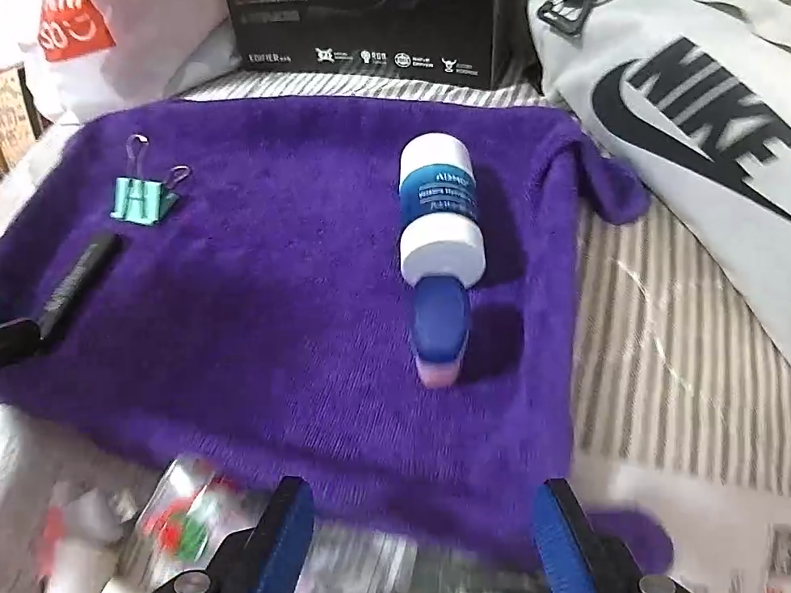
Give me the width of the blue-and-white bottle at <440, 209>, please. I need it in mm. 35 millimetres
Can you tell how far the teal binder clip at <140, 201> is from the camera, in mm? 250 millimetres
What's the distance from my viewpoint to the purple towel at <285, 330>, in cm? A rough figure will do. 21 centimetres
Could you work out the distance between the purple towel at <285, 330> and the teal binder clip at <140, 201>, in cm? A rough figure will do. 14 centimetres
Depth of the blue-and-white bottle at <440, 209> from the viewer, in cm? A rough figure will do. 20 centimetres
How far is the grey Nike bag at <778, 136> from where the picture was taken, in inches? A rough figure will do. 6 inches
